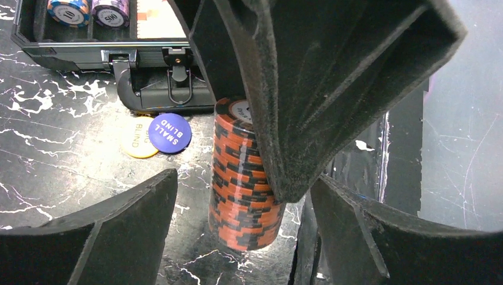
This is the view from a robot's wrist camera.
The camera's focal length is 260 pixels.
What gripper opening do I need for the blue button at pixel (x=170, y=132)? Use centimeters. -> I'd estimate 4.6cm.
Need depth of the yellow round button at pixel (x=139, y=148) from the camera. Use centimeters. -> Approximately 28.4cm.
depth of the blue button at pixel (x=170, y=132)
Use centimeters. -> Close to 29.1cm.
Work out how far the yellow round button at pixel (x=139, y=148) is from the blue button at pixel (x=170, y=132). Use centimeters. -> approx 3.8cm
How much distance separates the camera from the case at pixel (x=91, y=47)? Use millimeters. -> Somewhere near 263mm.
